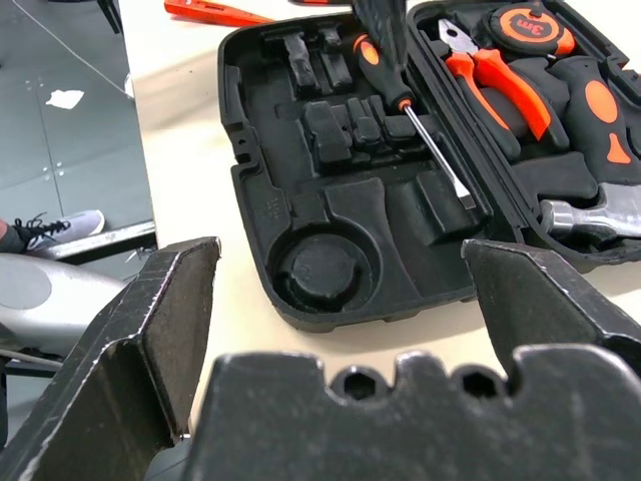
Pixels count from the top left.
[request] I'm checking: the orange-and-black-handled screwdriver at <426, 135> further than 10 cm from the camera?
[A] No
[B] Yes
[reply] B
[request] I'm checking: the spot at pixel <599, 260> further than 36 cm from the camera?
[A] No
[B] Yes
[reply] A
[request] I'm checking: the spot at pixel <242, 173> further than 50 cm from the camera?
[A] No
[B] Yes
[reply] A
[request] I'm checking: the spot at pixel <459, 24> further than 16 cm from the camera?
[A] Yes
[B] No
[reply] A
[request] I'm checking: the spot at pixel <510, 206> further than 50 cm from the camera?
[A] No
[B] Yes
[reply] A
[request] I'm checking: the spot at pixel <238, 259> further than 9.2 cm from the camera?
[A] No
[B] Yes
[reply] B
